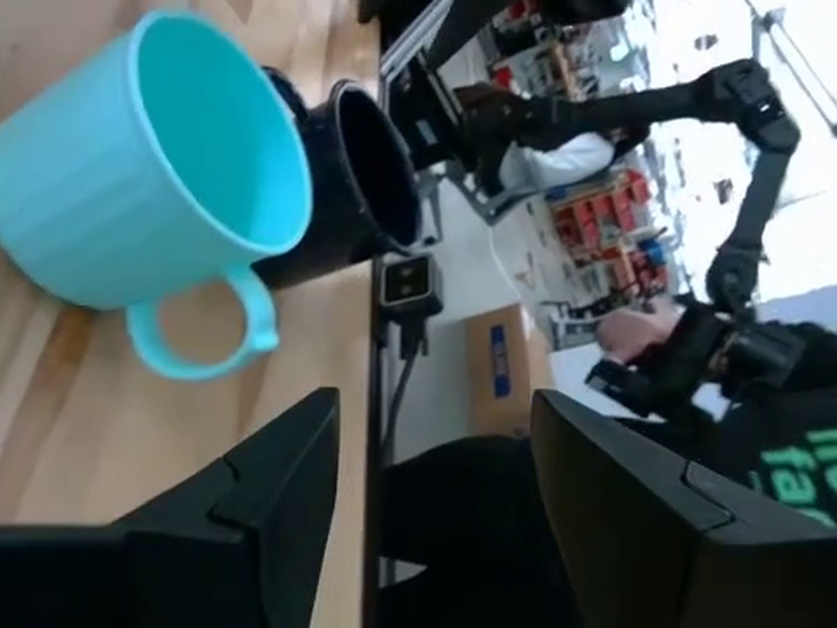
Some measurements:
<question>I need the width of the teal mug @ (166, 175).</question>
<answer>Around 11.3 cm across.</answer>
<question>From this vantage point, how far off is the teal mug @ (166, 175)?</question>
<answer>Looks like 16.3 cm.</answer>
